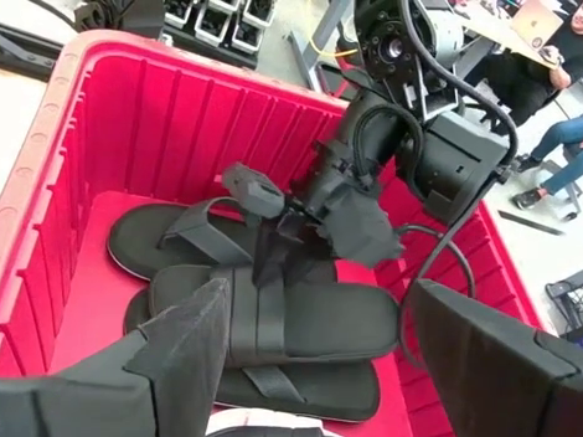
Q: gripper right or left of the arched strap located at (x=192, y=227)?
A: right
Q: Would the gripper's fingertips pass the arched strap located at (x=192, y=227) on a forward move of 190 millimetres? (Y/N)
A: N
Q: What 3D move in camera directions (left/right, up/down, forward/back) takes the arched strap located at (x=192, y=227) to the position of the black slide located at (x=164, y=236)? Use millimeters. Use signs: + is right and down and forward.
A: (-36, 10, 16)
